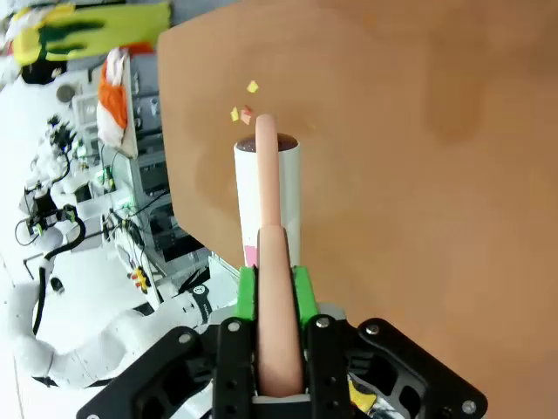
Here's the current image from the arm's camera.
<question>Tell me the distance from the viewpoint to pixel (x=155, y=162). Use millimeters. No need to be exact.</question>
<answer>1817 mm.</answer>
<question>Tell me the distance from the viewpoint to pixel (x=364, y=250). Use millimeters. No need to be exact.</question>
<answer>443 mm.</answer>
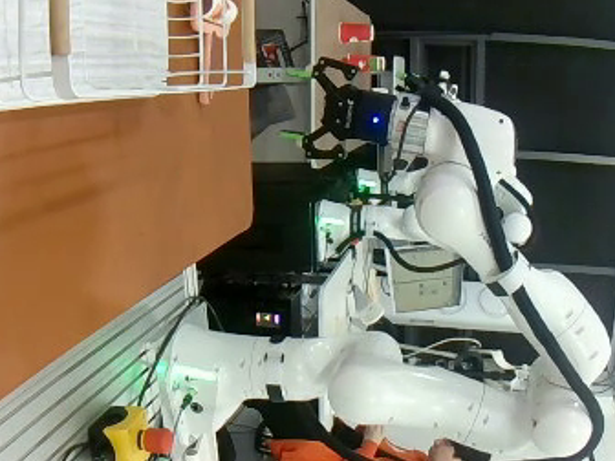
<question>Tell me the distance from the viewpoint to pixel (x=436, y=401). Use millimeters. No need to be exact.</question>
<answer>946 mm.</answer>
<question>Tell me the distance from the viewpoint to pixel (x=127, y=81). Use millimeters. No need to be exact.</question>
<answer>773 mm.</answer>
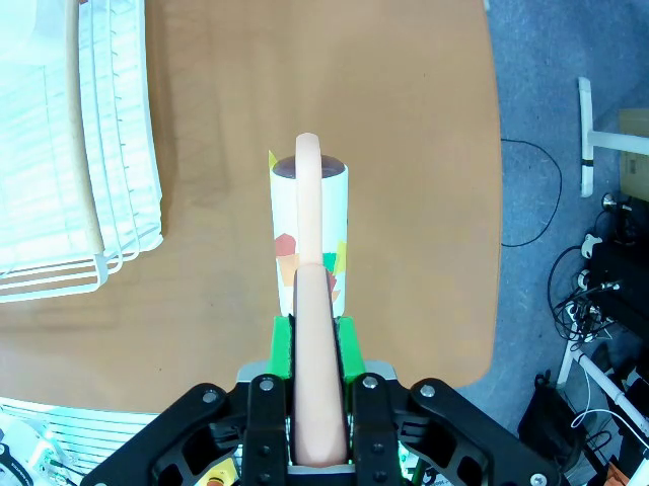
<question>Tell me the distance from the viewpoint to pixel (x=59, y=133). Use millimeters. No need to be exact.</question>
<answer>351 mm.</answer>
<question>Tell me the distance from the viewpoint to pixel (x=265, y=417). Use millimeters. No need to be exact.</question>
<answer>91 mm.</answer>
